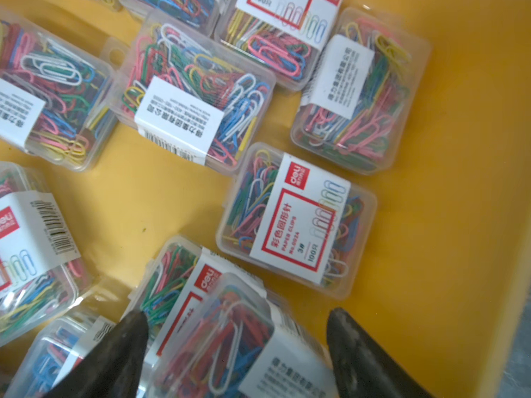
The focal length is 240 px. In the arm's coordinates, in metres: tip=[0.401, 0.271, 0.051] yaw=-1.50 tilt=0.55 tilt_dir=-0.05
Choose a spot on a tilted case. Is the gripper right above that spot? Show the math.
Tilted case: pixel (235, 345)
Where the gripper would land: (237, 321)
Gap right in the picture ≈ -0.002 m
Gap up in the picture ≈ -0.002 m
Picture right, in the arm's axes = (cos(yaw), sin(yaw)) = (cos(-1.50), sin(-1.50)) = (0.071, -0.997)
Picture up, in the arm's axes = (-sin(yaw), cos(yaw)) = (0.997, 0.071)
Move = gap right × picture right + gap up × picture up = -0.002 × (0.071, -0.997) + (-0.002) × (0.997, 0.071) = (-0.002, 0.002) m
Target = tip + move = (0.401, 0.271) + (-0.002, 0.002) = (0.399, 0.273) m
Length of the move = √((-0.002)² + 0.002²) = 0.003 m
Lined up (within 0.02 m)? 0.003 < 0.02, so yes
